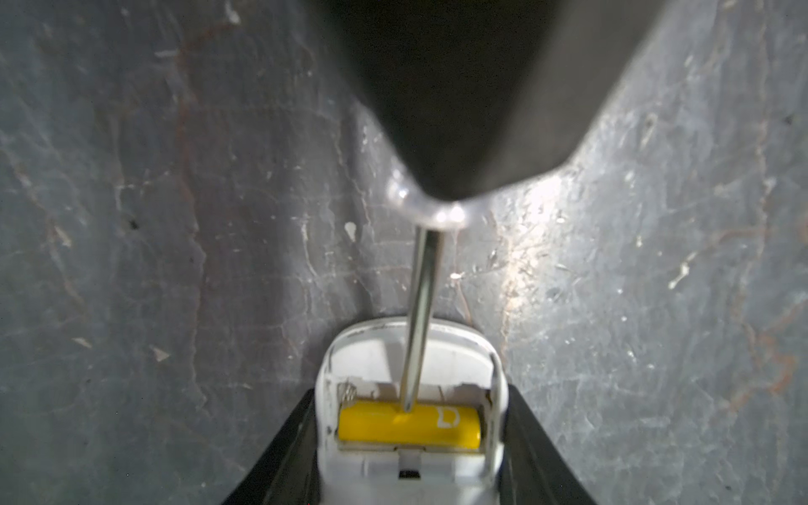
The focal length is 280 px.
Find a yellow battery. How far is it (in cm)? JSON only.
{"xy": [371, 421], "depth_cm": 8.3}
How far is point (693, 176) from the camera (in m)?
0.081
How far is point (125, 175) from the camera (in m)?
0.079
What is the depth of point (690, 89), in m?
0.076
